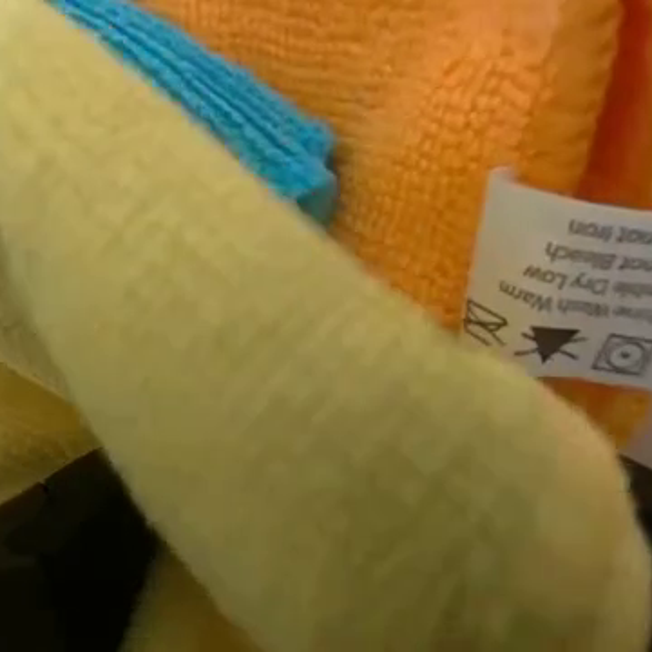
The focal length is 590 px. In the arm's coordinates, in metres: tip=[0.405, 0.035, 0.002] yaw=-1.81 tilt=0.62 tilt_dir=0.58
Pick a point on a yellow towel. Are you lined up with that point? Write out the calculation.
Yellow towel: pixel (171, 363)
Going straight down, the gripper lands at: (356, 428)
Gap right in the picture ≈ 0.000 m
Gap up in the picture ≈ 0.013 m
Picture right, in the arm's axes = (cos(yaw), sin(yaw)) = (cos(-1.81), sin(-1.81)) = (-0.237, -0.972)
Picture up, in the arm's axes = (-sin(yaw), cos(yaw)) = (0.972, -0.237)
Move = gap right × picture right + gap up × picture up = 0.000 × (-0.237, -0.972) + 0.013 × (0.972, -0.237) = (0.013, -0.003) m
Goal = tip + move = (0.405, 0.035) + (0.013, -0.003) = (0.418, 0.032) m
Distance to move = √(0.013² + (-0.003)²) = 0.013 m
Lined up (within 0.02 m)? 0.013 < 0.02, so yes
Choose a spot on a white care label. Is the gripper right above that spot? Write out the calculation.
White care label: pixel (623, 297)
Going straight down, the gripper lands at: (356, 428)
Gap right in the picture ≈ 0.043 m
Gap up in the picture ≈ 0.022 m
Picture right, in the arm's axes = (cos(yaw), sin(yaw)) = (cos(-1.81), sin(-1.81)) = (-0.237, -0.972)
Picture up, in the arm's axes = (-sin(yaw), cos(yaw)) = (0.972, -0.237)
Move = gap right × picture right + gap up × picture up = 0.043 × (-0.237, -0.972) + 0.022 × (0.972, -0.237) = (0.011, -0.047) m
Goal = tip + move = (0.405, 0.035) + (0.011, -0.047) = (0.416, -0.012) m
Distance to move = √(0.011² + (-0.047)²) = 0.048 m
Lined up (within 0.02 m)? 0.048 ≥ 0.02, so no
